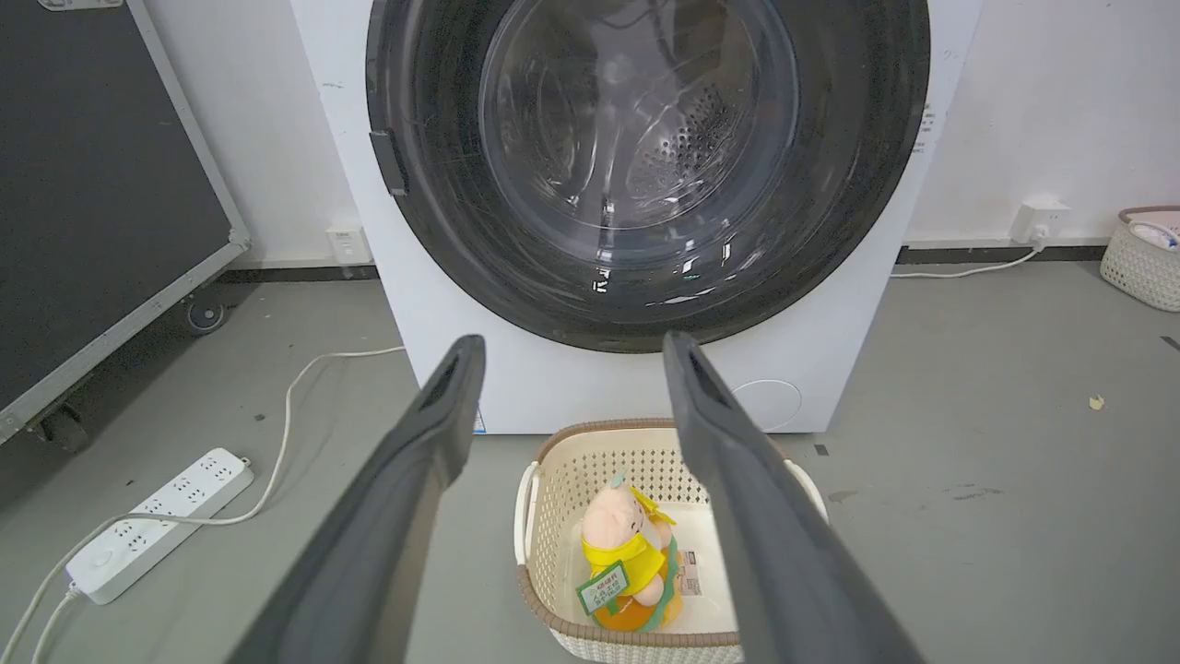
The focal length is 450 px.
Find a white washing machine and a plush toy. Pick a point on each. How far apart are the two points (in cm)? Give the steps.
White washing machine: at (637, 164), depth ~ 49.1 cm
Plush toy: at (629, 538), depth ~ 45.2 cm
Gap in the image plane ~ 39.2 cm
Depth gap = 49.1 - 45.2 = 3.9 cm
Total distance = sqrt(gap in the image plane**2 + depth gap**2) = sqrt(39.2**2 + 3.9**2) = 39.4 cm
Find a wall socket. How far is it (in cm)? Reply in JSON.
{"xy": [1043, 213], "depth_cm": 96.6}
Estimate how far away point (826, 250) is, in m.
0.442
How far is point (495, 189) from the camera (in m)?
0.487
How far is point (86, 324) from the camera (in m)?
0.745
